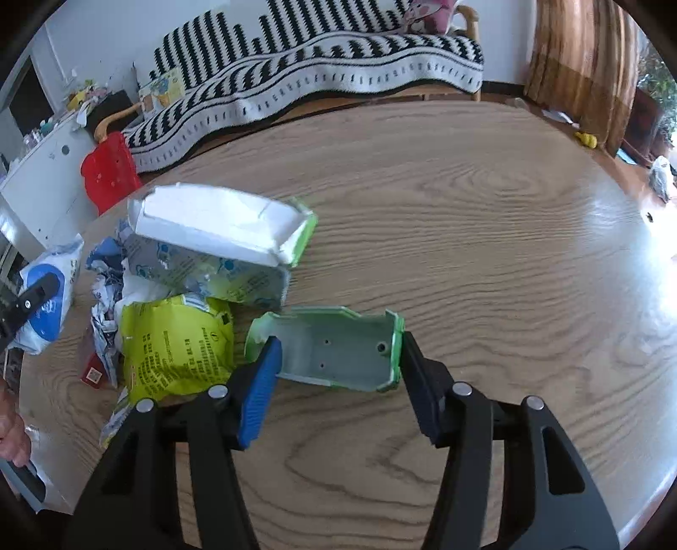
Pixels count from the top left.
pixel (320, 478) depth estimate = 10.1 cm
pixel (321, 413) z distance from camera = 12.1 cm
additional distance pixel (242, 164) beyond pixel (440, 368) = 19.3 cm
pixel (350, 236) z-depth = 18.0 cm
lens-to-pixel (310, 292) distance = 16.2 cm
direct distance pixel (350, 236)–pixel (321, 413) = 11.7 cm
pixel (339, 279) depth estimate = 16.3 cm
